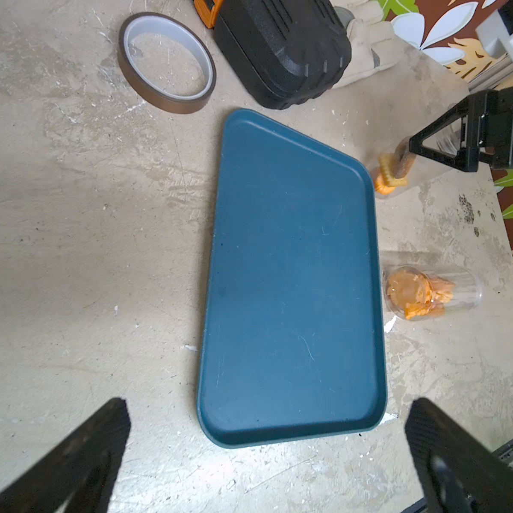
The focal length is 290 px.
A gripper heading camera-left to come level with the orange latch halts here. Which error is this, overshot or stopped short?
Stopped short.
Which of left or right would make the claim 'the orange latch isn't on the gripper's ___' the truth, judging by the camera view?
Right.
